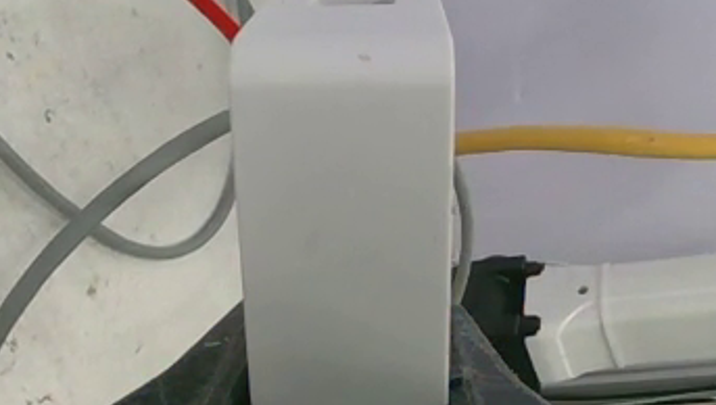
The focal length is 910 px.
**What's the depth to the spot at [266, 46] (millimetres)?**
91 mm.

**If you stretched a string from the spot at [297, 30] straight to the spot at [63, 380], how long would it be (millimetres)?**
340 mm.

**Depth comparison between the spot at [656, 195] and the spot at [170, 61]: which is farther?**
The spot at [656, 195].

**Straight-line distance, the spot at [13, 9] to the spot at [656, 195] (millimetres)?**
635 mm.

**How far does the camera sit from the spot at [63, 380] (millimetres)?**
398 mm.

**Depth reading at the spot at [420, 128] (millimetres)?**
90 mm.

